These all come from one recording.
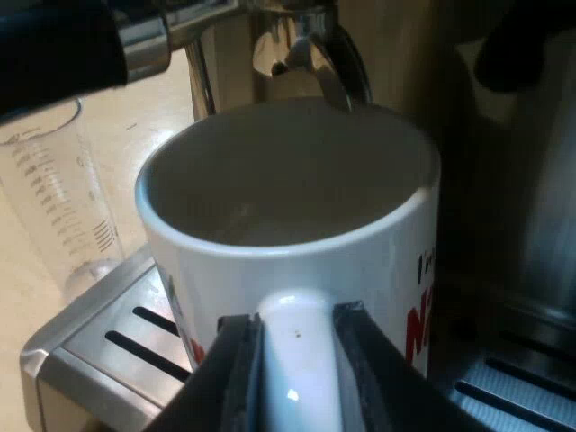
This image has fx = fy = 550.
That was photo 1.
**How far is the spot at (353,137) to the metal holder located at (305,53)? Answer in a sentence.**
The segment joining the spot at (353,137) and the metal holder located at (305,53) has a length of 3.1 centimeters.

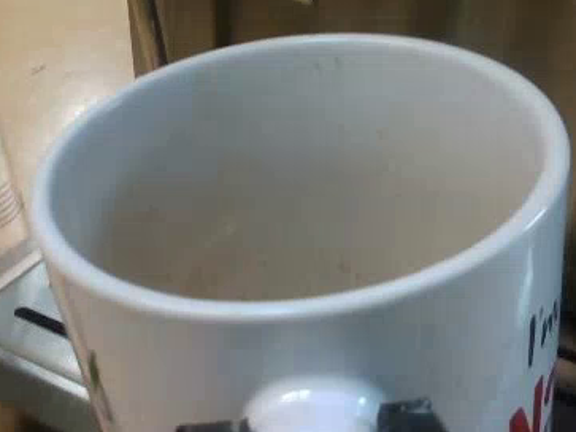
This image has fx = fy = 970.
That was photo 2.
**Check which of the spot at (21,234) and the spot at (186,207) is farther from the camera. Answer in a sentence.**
Comparing the spot at (21,234) with the spot at (186,207), the object at greater depth is the spot at (21,234).

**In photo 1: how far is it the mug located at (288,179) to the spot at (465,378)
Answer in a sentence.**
The distance separating the mug located at (288,179) and the spot at (465,378) is roughly 10.0 centimeters.

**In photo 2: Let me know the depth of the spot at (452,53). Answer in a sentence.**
The image puts the spot at (452,53) at a depth of 16.9 centimeters.

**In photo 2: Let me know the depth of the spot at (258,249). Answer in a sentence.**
As far as I can tell, the spot at (258,249) is 19.9 centimeters from the camera.

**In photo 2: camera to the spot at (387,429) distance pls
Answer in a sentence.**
The spot at (387,429) has a depth from the camera of 10.5 centimeters.

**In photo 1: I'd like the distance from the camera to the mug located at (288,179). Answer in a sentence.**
Seen from the camera, the mug located at (288,179) lies at a depth of 18.8 centimeters.

